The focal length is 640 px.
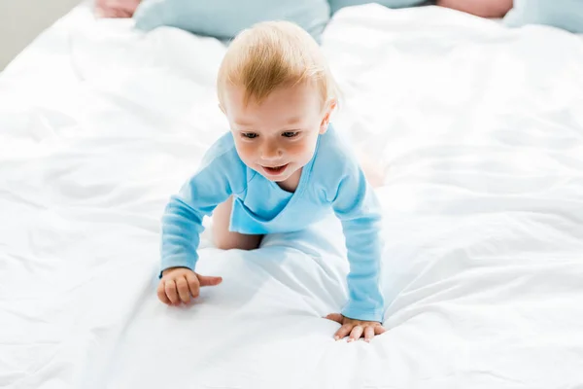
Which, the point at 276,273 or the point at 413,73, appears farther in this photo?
the point at 413,73

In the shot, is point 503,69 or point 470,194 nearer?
point 470,194

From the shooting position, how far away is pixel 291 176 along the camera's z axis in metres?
1.00

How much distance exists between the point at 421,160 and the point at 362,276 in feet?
1.25

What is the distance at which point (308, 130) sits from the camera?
34.0 inches

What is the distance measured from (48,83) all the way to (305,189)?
841 mm

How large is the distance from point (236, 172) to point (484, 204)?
0.43 meters

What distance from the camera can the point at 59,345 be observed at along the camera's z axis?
0.85 meters

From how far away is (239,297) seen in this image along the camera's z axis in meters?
0.95

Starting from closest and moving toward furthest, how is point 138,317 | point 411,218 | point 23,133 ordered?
point 138,317, point 411,218, point 23,133

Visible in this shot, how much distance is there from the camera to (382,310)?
97cm

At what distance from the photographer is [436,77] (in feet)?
5.04

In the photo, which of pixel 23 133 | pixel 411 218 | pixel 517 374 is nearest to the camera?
pixel 517 374

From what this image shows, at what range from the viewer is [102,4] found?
190 cm

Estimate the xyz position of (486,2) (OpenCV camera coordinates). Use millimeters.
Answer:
(554, -546, 1819)

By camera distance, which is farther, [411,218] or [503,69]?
[503,69]

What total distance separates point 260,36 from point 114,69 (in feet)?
2.85

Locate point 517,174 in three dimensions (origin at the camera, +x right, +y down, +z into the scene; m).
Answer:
(0.41, -0.04, 1.17)

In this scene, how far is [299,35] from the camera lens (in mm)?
861

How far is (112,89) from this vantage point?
148 centimetres

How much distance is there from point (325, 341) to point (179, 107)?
0.76 m

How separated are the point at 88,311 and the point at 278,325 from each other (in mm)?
271

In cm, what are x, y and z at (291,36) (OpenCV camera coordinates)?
(0, -21, 84)
